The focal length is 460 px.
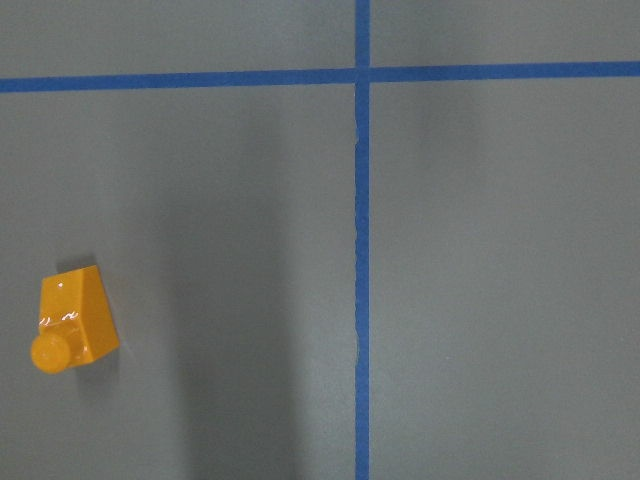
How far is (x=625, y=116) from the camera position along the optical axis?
0.316 m

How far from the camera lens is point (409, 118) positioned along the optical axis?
323 mm

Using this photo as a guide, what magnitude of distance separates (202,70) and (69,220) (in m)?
0.148

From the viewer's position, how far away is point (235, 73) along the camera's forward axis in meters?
0.326

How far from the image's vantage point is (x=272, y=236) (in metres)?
0.335

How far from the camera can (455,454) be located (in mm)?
342

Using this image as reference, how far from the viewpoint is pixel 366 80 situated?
32.2 centimetres

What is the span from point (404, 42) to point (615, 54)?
143 millimetres

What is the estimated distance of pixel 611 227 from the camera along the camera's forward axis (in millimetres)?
323

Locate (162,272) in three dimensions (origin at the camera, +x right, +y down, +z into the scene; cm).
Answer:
(-11.7, 2.5, 34.1)

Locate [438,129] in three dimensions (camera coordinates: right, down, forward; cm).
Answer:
(8.2, -7.6, 32.3)

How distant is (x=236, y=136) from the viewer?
0.330m

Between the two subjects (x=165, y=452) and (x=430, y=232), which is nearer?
(x=430, y=232)

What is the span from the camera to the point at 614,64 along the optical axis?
0.313 meters

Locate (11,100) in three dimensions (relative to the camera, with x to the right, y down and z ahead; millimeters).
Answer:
(-226, -101, 336)

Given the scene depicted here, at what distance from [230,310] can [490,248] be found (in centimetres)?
19.3

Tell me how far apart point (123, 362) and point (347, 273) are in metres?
0.182

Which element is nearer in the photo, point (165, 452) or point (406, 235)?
point (406, 235)

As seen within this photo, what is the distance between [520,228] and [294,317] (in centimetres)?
17.3

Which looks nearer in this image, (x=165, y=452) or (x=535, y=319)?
(x=535, y=319)

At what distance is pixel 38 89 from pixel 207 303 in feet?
0.648
